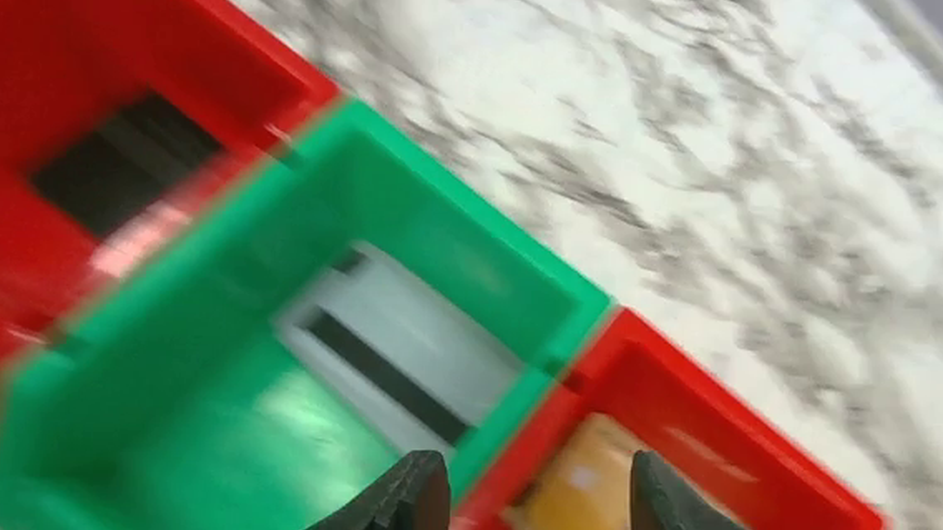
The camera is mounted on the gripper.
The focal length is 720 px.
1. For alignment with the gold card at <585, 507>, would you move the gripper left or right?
right
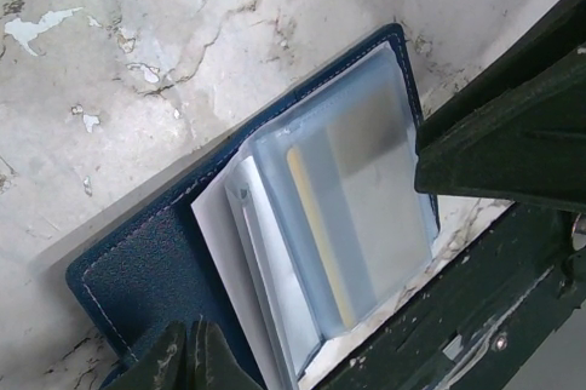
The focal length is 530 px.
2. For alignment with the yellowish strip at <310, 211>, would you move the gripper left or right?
right
